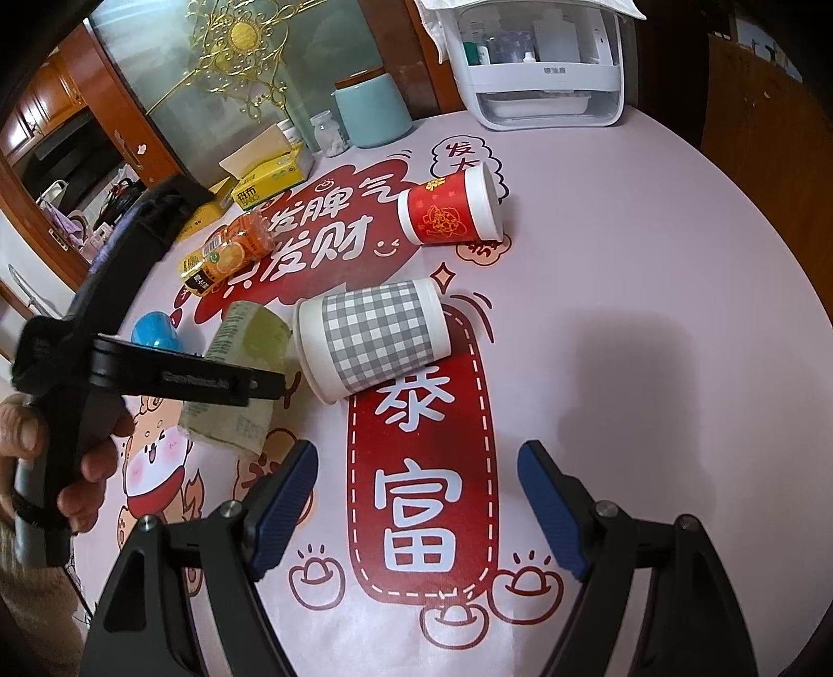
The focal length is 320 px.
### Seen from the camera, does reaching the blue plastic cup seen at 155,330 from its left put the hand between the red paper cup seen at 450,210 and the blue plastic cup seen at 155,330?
no

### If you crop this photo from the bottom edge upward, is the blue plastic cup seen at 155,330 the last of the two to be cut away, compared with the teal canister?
no

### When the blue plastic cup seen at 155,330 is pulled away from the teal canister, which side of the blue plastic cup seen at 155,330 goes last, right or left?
right

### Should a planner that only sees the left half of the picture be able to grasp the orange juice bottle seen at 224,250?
yes

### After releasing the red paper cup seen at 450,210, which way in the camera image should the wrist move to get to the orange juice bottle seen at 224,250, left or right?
left

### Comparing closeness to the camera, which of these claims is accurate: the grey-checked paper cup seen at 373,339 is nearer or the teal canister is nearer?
the grey-checked paper cup is nearer

